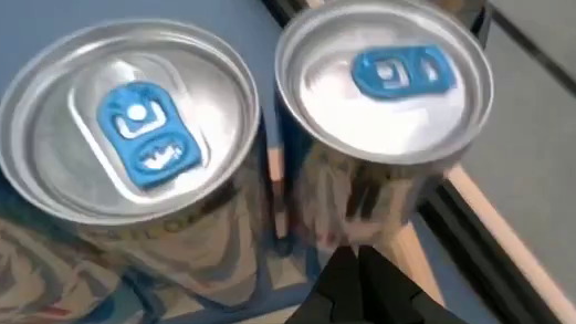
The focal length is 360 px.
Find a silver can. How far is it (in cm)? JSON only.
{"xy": [128, 138], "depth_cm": 7.3}
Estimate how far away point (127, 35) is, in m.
0.081
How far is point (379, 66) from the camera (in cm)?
8.0
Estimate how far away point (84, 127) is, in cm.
7.3
